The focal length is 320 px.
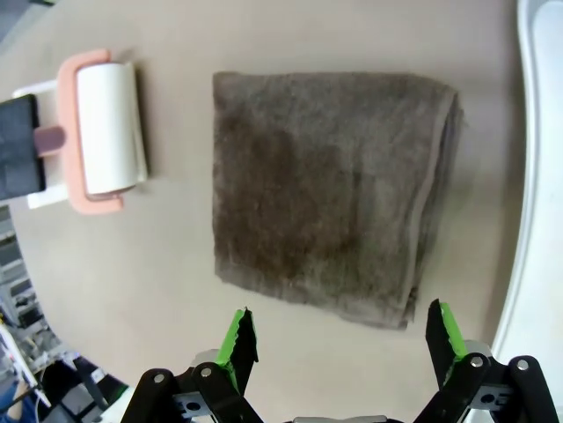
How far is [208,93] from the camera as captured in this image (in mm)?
225

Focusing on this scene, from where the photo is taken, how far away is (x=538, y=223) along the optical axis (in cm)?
15.2

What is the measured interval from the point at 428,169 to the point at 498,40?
95 millimetres

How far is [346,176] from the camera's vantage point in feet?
0.62

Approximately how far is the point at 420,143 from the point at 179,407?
0.17 metres

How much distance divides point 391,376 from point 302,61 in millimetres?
246

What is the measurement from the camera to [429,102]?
0.15 metres

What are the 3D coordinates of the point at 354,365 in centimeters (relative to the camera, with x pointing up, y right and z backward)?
(-11.8, 6.4, -24.2)

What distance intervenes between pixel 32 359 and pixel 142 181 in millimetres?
2102

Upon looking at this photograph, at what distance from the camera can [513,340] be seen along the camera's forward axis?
0.582ft

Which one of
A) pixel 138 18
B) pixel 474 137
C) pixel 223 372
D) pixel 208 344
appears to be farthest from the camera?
pixel 208 344

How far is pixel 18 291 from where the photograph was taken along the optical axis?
143.4cm

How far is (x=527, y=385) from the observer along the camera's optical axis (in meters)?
0.06

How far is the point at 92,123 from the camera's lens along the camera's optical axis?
21.5cm

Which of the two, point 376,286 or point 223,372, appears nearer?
point 223,372

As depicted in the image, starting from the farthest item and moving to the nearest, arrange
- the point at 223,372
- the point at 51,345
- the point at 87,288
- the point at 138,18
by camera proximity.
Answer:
1. the point at 51,345
2. the point at 87,288
3. the point at 138,18
4. the point at 223,372

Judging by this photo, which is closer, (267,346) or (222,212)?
(222,212)

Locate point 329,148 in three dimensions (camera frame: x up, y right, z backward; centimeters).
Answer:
(4.4, 3.2, -19.0)

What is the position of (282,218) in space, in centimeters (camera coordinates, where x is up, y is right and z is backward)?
(0.2, 0.4, -21.8)

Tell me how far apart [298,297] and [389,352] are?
8.6 cm

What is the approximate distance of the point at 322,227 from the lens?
206 millimetres

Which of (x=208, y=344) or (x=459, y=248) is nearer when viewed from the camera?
(x=459, y=248)

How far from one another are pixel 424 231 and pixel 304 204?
0.08 meters
